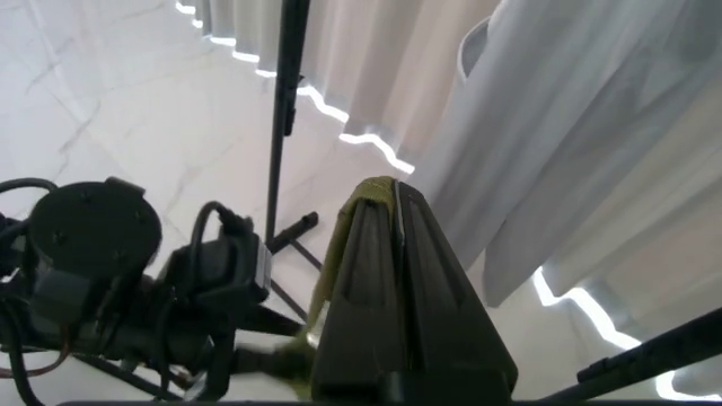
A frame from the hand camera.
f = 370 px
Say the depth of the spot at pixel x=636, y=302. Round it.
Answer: 112 centimetres
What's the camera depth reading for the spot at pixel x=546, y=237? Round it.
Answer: 53 centimetres
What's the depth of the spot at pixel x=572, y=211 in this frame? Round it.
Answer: 49 centimetres
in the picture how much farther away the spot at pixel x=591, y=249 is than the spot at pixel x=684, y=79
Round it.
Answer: 73 centimetres
